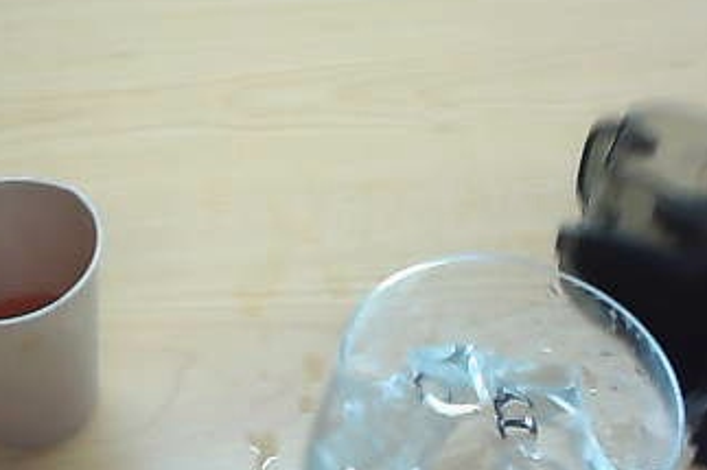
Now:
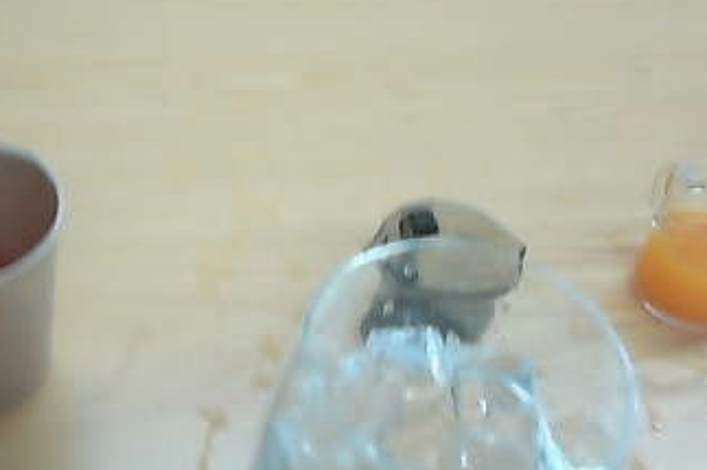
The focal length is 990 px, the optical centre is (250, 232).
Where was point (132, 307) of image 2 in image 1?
[177, 334]
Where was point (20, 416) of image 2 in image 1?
[72, 450]
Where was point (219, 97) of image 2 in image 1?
[252, 118]
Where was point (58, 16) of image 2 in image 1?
[88, 48]
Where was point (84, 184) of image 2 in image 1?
[122, 213]
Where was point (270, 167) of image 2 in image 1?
[306, 186]
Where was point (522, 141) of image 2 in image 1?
[560, 144]
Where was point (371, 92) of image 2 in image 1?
[403, 105]
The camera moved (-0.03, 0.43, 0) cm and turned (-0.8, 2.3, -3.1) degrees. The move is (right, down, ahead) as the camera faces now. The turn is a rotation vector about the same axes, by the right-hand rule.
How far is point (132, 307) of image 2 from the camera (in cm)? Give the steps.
Match in image 1: (177, 334)
Lens distortion: small
With the camera's turn undone = (177, 334) rotated by (0.8, -2.3, 3.1) degrees = (132, 315)
Parallax in y = 315 − 307 = 8 px, too small to triangulate
Depth by eye ≈ 44.9 cm
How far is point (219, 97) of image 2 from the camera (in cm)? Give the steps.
Match in image 1: (252, 118)
Lens distortion: small
With the camera's turn undone = (252, 118) rotated by (0.8, -2.3, 3.1) degrees = (219, 103)
Parallax in y = 103 − 97 = 6 px, too small to triangulate
Depth by eye ≈ 56.6 cm
